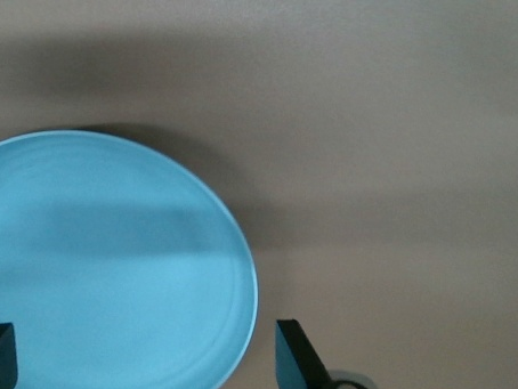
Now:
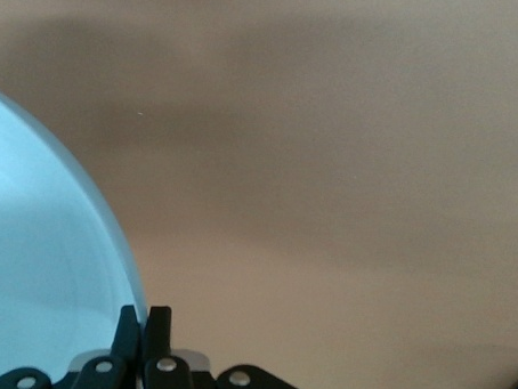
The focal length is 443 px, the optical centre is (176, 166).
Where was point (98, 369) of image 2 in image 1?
on the gripper
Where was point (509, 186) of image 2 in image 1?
[345, 239]
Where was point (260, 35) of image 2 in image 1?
out of view
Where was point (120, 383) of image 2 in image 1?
on the gripper
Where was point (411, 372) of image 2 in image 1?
out of view
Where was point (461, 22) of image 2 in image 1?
[243, 30]
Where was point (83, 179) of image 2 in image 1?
moved
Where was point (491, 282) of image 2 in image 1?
[351, 366]
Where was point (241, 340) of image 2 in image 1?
out of view
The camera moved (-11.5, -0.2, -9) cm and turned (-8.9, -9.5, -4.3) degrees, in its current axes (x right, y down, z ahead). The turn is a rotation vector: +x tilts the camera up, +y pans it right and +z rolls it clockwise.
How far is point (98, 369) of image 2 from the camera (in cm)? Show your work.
Match in image 1: it moves with the camera, so can't triangulate
Estimated depth ≈ 11.5 cm
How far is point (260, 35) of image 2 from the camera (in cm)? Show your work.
Match in image 1: out of view, so can't triangulate
Estimated depth ≈ 32.7 cm
